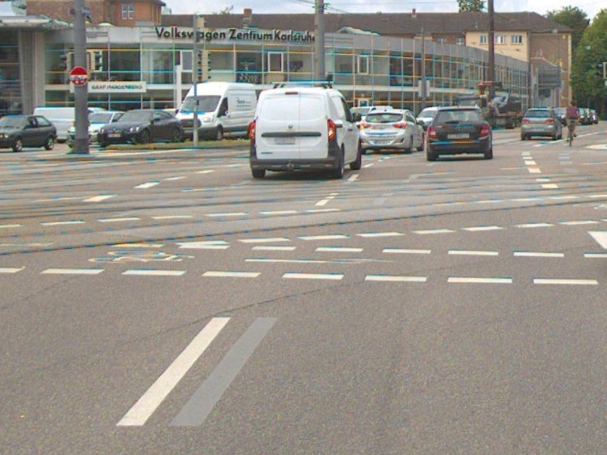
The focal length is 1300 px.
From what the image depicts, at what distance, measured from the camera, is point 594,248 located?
13.1 meters

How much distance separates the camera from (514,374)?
23.9 feet

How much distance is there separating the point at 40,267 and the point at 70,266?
0.25 m

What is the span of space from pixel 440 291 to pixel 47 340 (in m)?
3.32

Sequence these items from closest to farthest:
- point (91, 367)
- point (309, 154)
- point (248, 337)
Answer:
1. point (91, 367)
2. point (248, 337)
3. point (309, 154)

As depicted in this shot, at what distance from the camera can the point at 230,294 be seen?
10.2 meters

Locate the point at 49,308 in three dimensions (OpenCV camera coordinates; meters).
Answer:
(-1.78, 0.53, 9.66)

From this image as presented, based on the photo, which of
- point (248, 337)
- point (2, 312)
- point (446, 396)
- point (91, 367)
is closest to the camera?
point (446, 396)

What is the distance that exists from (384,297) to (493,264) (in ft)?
6.98

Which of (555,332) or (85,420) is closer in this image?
(85,420)

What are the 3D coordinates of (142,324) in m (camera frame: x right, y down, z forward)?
(-1.05, 0.61, 8.94)

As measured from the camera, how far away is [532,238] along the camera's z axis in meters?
13.9

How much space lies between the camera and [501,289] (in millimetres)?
10379

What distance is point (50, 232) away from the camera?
1496 cm

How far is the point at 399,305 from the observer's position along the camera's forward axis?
9.67m

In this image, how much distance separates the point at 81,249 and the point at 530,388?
23.1ft

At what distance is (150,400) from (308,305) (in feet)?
10.2

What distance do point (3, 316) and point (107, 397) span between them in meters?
2.68

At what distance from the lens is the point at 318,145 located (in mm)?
25221

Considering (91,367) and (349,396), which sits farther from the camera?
(91,367)

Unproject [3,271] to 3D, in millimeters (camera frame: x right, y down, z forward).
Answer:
(-2505, 343, 11520)

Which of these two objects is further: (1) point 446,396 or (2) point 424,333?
(2) point 424,333

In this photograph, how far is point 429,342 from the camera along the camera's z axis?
8.25 meters
